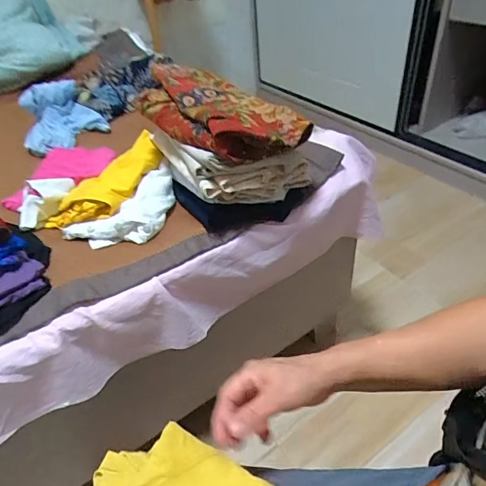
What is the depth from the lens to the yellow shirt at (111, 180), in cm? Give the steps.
Opposite edges: (46, 228), (153, 141)
True size across the view ≈ 26.0 cm
Size in pixels = √((153 − 46)² + (228 − 141)²) = 138 px
Focal length ≈ 400 px
Distance = focal length × true size ÷ size in pixels = 400 × 26.0 ÷ 138 = 75.4 cm
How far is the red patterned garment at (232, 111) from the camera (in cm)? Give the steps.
Opposite edges: (150, 65), (309, 136)
True size across the view ≈ 28.8 cm
Size in pixels = √((309 − 150)² + (136 − 65)²) = 174 px
Distance = focal length × true size ÷ size in pixels = 400 × 28.8 ÷ 174 = 66.2 cm
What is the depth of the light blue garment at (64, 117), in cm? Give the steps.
Opposite edges: (24, 147), (108, 122)
True size across the view ≈ 22.8 cm
Size in pixels = √((108 − 24)² + (147 − 122)²) = 88 px
Distance = focal length × true size ÷ size in pixels = 400 × 22.8 ÷ 88 = 103.6 cm
